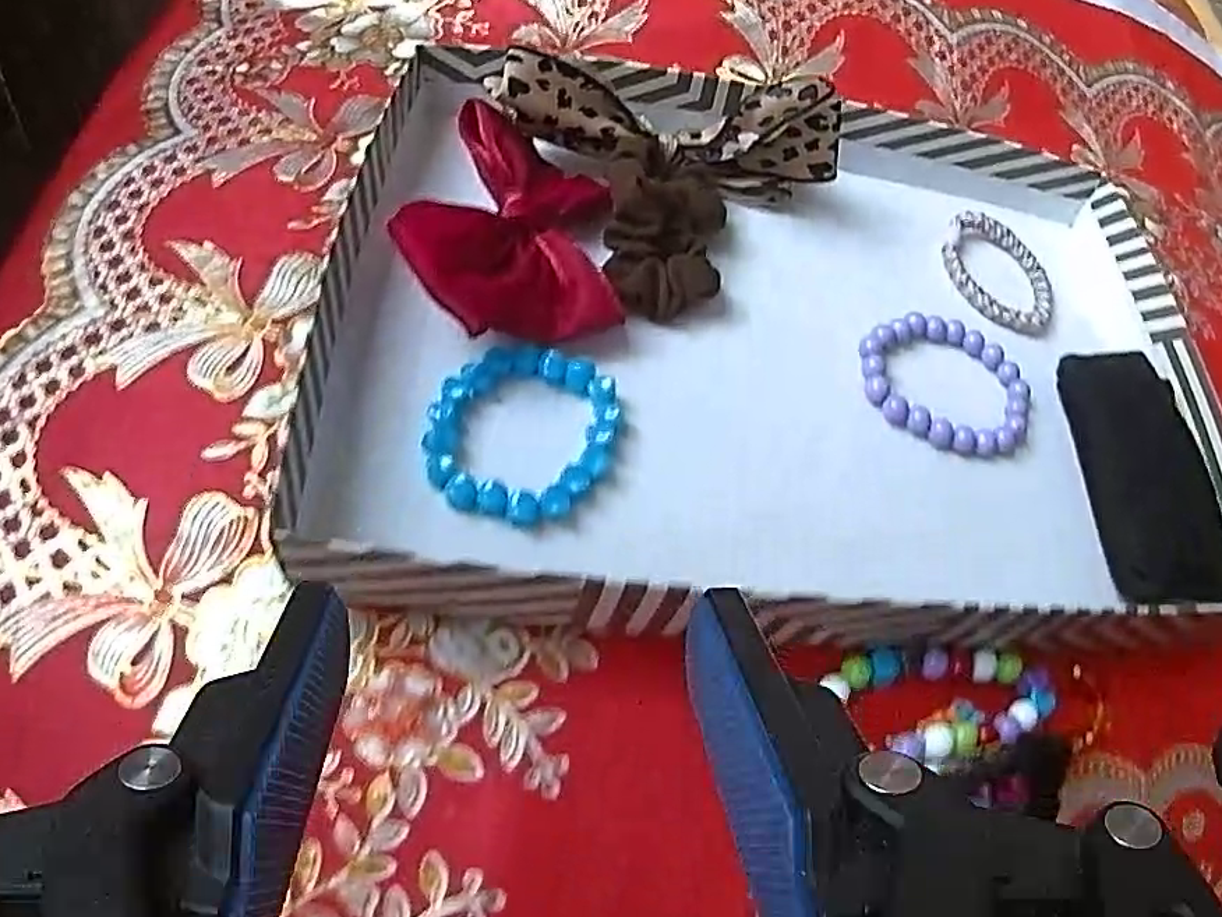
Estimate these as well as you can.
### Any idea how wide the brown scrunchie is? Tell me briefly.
About 37 millimetres across.

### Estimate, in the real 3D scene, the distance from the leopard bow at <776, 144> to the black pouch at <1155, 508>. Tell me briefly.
Estimated: 202 millimetres.

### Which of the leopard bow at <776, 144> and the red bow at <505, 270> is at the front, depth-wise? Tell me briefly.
Should be the red bow.

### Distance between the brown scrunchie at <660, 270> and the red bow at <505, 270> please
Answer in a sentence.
The distance is about 55 millimetres.

